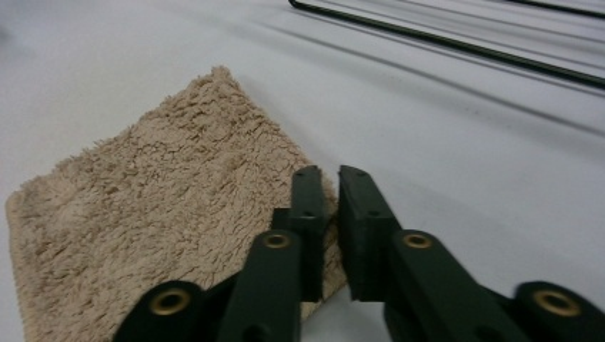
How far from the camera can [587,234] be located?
0.366 ft

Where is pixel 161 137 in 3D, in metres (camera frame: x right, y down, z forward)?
(-0.073, -0.017, 0.161)

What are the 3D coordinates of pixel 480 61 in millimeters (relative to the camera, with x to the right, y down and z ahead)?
(94, -58, 163)

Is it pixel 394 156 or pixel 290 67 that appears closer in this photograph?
pixel 394 156

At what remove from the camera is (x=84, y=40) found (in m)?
0.251

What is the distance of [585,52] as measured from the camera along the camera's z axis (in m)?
0.154

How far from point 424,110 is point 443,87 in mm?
18

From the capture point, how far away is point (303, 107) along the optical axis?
0.169 metres

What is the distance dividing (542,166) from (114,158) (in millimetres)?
203

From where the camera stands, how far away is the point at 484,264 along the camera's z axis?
0.370ft

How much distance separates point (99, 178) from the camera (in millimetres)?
161

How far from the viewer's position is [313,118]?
16.4cm

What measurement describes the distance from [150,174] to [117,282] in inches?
2.13

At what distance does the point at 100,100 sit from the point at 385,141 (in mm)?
187

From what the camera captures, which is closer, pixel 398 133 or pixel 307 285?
pixel 307 285

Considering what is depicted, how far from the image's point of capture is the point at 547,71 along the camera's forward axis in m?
0.151

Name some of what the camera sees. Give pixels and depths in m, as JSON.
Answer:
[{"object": "towel", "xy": [163, 214], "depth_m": 0.135}]

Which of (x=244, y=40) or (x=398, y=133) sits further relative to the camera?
(x=244, y=40)
